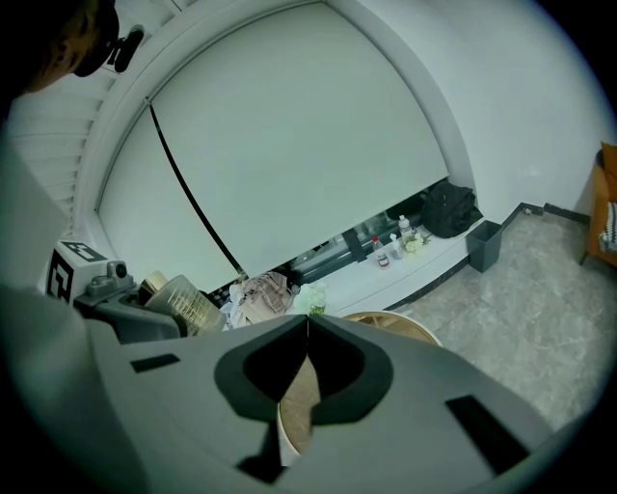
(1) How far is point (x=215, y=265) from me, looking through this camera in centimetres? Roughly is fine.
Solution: about 103 cm
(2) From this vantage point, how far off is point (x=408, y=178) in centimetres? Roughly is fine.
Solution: about 78 cm
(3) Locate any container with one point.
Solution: (x=183, y=301)
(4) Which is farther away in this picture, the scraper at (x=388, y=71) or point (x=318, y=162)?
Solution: scraper not visible
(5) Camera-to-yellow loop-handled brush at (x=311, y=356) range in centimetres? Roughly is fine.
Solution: yellow loop-handled brush not visible
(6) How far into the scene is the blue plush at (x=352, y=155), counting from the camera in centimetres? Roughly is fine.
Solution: not in the image
